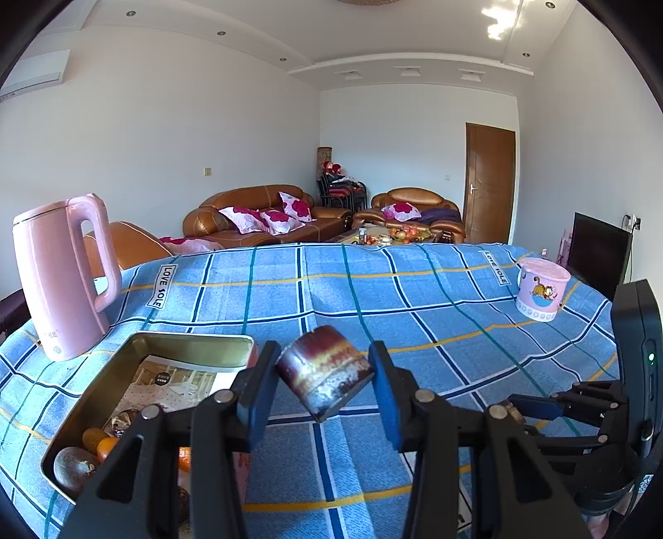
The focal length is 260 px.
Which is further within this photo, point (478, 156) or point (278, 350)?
point (478, 156)

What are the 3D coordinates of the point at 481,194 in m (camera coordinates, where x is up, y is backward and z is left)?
(1.459, -3.374, -2.561)

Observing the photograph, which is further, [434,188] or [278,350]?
[434,188]

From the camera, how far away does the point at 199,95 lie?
6.293 feet

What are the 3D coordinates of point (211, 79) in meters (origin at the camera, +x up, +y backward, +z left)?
(2.310, -1.959, 1.273)

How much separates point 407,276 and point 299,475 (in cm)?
34.1

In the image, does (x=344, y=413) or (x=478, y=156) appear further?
(x=478, y=156)

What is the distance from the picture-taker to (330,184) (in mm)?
3842

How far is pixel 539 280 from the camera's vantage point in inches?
11.41

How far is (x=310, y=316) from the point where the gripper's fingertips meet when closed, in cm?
19.2

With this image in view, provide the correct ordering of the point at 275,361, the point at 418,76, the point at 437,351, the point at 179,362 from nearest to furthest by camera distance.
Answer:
the point at 275,361
the point at 179,362
the point at 437,351
the point at 418,76

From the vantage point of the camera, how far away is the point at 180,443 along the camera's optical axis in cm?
6.1

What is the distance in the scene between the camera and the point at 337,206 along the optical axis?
12.690 ft

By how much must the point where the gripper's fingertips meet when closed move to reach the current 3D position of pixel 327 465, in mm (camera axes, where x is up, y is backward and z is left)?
(-94, -15, -3)

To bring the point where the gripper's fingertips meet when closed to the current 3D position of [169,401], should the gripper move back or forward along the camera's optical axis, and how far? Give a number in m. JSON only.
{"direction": "forward", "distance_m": 0.060}

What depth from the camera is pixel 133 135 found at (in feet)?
4.827

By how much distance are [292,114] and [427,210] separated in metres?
2.536

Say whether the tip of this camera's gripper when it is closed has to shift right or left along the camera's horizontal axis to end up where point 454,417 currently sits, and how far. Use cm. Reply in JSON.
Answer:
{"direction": "right", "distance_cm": 4.1}

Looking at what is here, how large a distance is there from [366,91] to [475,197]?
2.608m

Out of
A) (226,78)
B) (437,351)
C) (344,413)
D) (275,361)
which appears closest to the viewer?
(275,361)

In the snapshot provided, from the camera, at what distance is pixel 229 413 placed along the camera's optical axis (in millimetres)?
70

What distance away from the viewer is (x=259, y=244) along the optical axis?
1991 mm

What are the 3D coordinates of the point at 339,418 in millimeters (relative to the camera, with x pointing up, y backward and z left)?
(-109, -185, -12)

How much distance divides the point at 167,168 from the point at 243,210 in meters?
0.910

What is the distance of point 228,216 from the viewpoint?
2.215 metres

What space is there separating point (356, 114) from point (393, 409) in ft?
15.555

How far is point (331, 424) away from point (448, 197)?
4.245 meters
